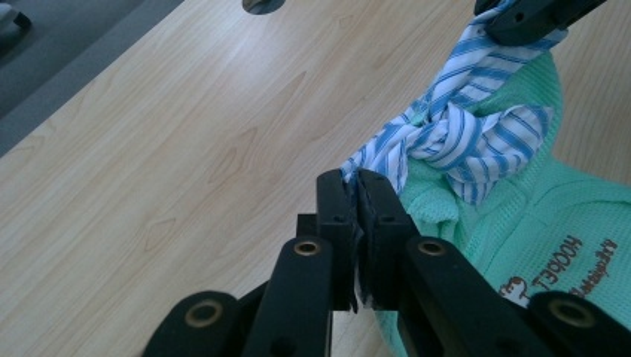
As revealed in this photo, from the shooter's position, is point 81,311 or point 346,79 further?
point 346,79

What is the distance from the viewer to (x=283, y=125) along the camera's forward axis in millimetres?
275

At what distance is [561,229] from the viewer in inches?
7.72

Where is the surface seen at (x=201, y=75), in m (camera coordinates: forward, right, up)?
(0.311, -0.110, 0.100)

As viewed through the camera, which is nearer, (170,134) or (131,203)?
(131,203)

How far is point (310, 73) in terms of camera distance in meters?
0.297

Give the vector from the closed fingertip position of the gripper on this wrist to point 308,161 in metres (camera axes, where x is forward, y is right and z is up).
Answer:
(0.144, -0.015, 0.021)

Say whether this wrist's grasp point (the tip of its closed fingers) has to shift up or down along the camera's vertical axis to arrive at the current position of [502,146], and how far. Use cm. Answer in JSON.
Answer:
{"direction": "up", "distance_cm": 1.9}

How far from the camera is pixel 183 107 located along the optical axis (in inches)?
11.67

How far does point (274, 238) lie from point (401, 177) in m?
0.152

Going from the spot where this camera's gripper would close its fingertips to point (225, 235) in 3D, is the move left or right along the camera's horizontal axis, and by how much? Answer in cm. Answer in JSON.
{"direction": "left", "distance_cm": 7.6}

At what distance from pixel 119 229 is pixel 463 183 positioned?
0.247 metres

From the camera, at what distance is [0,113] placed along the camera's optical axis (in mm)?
1082

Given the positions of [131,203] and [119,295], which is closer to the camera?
[119,295]

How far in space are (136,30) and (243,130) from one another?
1199 millimetres

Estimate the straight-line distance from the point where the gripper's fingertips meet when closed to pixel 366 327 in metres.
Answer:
0.126

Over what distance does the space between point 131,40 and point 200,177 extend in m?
1.175

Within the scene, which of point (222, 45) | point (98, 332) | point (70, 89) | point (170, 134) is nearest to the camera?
point (98, 332)

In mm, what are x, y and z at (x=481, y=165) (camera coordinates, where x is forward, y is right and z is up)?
(113, 58, 5)

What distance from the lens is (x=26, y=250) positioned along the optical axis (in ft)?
0.827

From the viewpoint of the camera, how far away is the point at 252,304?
2.60 inches

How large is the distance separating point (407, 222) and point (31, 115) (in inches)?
55.11

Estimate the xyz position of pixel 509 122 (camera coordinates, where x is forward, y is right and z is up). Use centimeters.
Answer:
(11.7, 7.1, 2.0)

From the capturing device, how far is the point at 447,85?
11.1 centimetres

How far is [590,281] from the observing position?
18.5 cm

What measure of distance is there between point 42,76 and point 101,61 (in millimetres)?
219

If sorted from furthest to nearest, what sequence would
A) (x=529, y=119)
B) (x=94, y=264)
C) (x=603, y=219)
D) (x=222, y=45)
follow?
(x=222, y=45) > (x=94, y=264) > (x=603, y=219) > (x=529, y=119)
